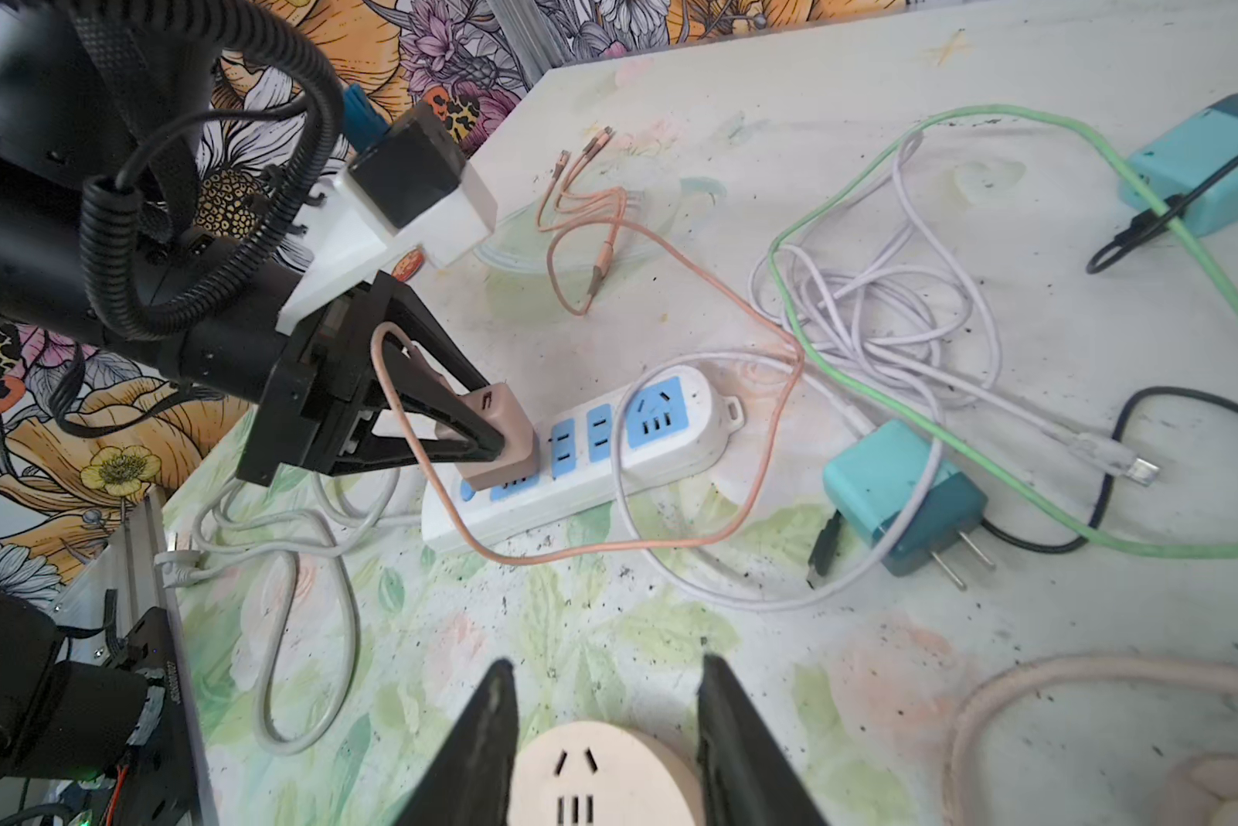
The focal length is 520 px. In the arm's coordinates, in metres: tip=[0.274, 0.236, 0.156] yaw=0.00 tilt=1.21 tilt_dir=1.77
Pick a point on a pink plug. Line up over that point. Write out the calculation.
Pink plug: at (517, 457)
Going straight down, the gripper lands at: (783, 766)
Error right in the picture ~ -0.098 m
Error up in the picture ~ 0.127 m
Picture right, in the arm's axes = (cos(yaw), sin(yaw)) = (cos(0.00), sin(0.00)) = (1.000, 0.000)
Picture up, in the arm's axes = (-sin(yaw), cos(yaw)) = (0.000, 1.000)
Move = error right * picture right + error up * picture up = -0.098 * (1.000, 0.000) + 0.127 * (0.000, 1.000) = (-0.098, 0.127) m
Target = tip + move = (0.274, 0.236) + (-0.098, 0.127) = (0.176, 0.363) m
Distance to move = sqrt((-0.098)**2 + 0.127**2) = 0.160 m
Lined up to begin with (within 0.02 m)? 0.160 >= 0.02, so no
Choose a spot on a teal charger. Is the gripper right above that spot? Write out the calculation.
Teal charger: at (899, 500)
Going straight down, the gripper lands at: (783, 766)
Error right in the picture ~ 0.067 m
Error up in the picture ~ 0.073 m
Picture right, in the arm's axes = (cos(yaw), sin(yaw)) = (cos(0.00), sin(0.00)) = (1.000, 0.000)
Picture up, in the arm's axes = (-sin(yaw), cos(yaw)) = (0.000, 1.000)
Move = error right * picture right + error up * picture up = 0.067 * (1.000, 0.000) + 0.073 * (0.000, 1.000) = (0.067, 0.073) m
Target = tip + move = (0.274, 0.236) + (0.067, 0.073) = (0.341, 0.309) m
Distance to move = sqrt(0.067**2 + 0.073**2) = 0.099 m
Lined up (within 0.02 m)? 0.099 >= 0.02, so no
